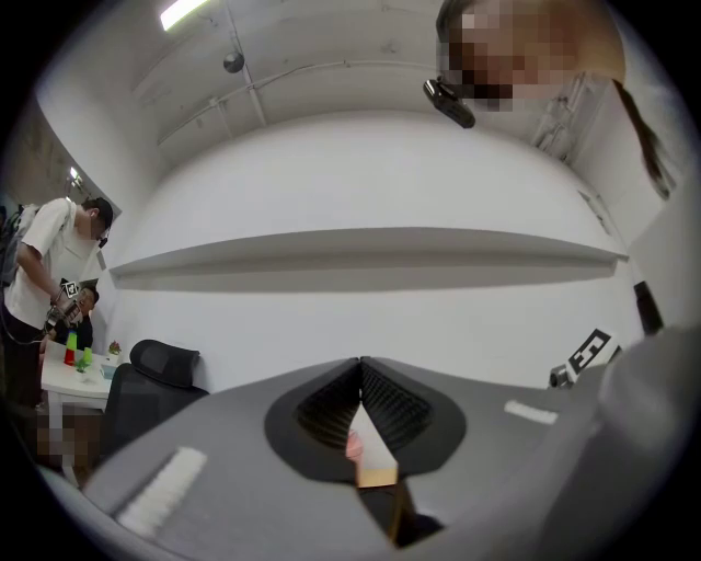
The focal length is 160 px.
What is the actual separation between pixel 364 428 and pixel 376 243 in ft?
1.967

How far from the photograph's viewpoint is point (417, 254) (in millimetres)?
608

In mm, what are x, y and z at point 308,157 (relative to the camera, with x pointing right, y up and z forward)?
(-233, 629, 725)

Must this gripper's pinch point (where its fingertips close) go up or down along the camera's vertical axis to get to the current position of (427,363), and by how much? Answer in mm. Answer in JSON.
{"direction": "down", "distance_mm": 215}

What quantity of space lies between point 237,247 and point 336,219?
0.408 m

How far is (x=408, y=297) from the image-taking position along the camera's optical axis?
0.551 meters

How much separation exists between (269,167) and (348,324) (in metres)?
0.884

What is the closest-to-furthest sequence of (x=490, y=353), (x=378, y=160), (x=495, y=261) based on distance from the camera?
(x=490, y=353) < (x=495, y=261) < (x=378, y=160)

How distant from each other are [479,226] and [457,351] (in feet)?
1.395

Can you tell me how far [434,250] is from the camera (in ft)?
1.918

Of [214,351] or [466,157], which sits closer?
[214,351]

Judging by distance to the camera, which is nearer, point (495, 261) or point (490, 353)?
point (490, 353)

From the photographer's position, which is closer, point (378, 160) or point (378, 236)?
point (378, 236)

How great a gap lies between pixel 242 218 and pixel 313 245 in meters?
0.323

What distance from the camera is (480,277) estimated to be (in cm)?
55.1

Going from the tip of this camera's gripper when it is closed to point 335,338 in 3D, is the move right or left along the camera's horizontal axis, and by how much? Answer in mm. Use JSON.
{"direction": "left", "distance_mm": 65}

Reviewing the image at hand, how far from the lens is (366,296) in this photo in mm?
565

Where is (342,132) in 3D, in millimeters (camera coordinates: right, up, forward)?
(-72, 951, 859)

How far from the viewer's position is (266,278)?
621 mm

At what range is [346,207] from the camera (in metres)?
0.532

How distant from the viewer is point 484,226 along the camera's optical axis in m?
0.464

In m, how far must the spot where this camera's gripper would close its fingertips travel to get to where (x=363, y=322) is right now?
0.431

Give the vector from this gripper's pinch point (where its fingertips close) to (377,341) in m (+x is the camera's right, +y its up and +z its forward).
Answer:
(0.069, -0.147, 0.394)

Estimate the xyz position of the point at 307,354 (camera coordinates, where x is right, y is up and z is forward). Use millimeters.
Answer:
(-151, -249, 501)

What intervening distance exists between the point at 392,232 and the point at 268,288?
50.1 centimetres

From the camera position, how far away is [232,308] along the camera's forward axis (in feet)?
1.903

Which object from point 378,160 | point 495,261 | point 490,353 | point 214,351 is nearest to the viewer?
point 490,353
